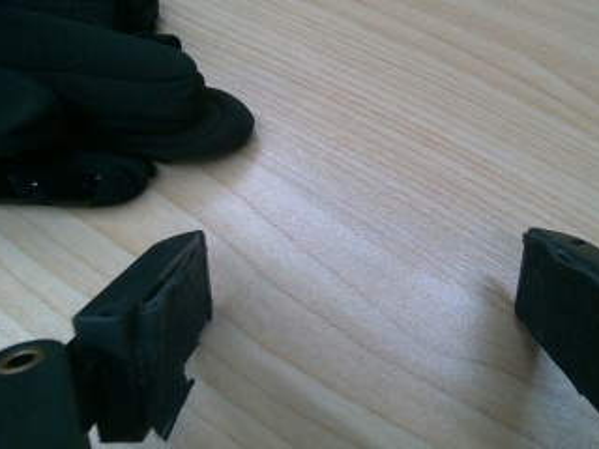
Compute the depth of the spot at pixel 165,161 in camera coordinates. Roughly is fine.
13 cm
The spot at pixel 148,199 and the spot at pixel 395,311: which of them is farther from the lens?
the spot at pixel 148,199
How far is the spot at pixel 555,304 from me, looking through this camera? Roughly is fine.
7 cm
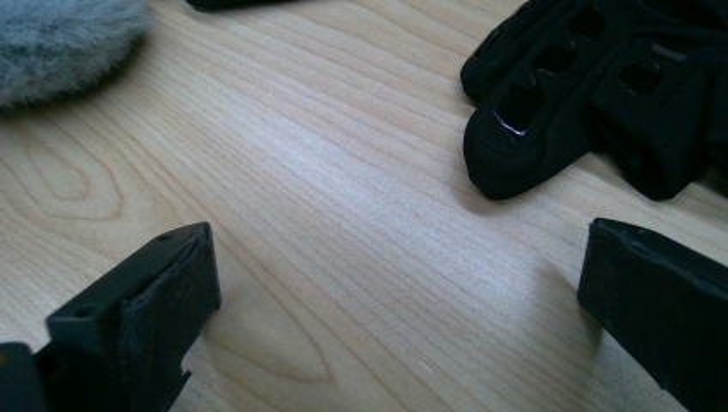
Compute the depth of the spot at pixel 258,69 in camera coordinates. Roughly is fine.
13 cm
The spot at pixel 663,253 and the spot at pixel 213,19: which of them is farther from the lens?
the spot at pixel 213,19
How far is the spot at pixel 606,339 from me, looking through this camera? Roughly is fine.
9 cm
